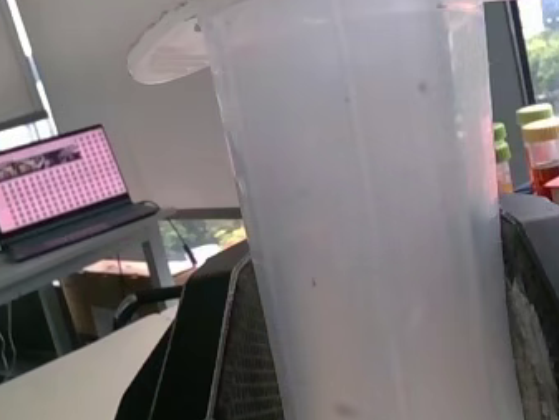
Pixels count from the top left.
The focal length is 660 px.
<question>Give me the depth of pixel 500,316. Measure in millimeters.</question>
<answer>81 mm</answer>
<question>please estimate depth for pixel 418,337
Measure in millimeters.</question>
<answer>78 mm</answer>
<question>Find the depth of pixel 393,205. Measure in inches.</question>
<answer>2.9 in</answer>
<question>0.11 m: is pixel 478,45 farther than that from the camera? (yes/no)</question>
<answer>no</answer>
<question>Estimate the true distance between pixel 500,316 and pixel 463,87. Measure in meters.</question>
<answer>0.029 m</answer>
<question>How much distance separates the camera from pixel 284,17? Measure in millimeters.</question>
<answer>72 mm</answer>
